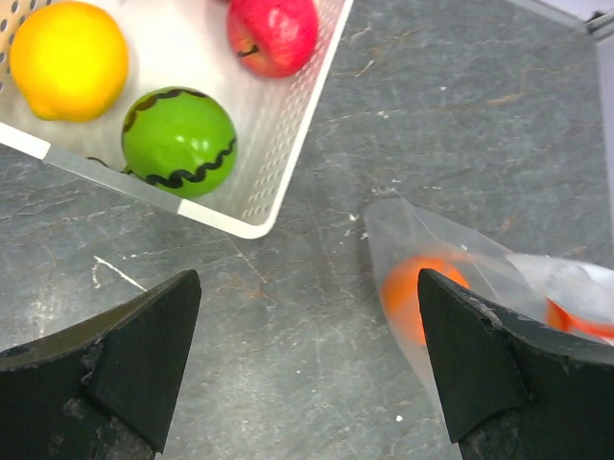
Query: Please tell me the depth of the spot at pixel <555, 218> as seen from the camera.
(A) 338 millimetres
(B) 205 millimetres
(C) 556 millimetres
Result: (C) 556 millimetres
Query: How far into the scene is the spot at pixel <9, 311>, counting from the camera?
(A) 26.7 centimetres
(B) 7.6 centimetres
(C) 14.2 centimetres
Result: (A) 26.7 centimetres
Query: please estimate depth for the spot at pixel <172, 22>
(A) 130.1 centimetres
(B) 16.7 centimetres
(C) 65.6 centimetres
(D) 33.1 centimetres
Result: (D) 33.1 centimetres
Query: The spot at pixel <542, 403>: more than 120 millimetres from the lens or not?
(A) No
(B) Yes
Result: (A) No
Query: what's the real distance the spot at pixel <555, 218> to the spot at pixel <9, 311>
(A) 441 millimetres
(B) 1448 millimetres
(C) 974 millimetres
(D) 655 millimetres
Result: (D) 655 millimetres
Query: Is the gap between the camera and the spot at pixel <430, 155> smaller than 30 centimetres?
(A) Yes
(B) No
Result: (B) No
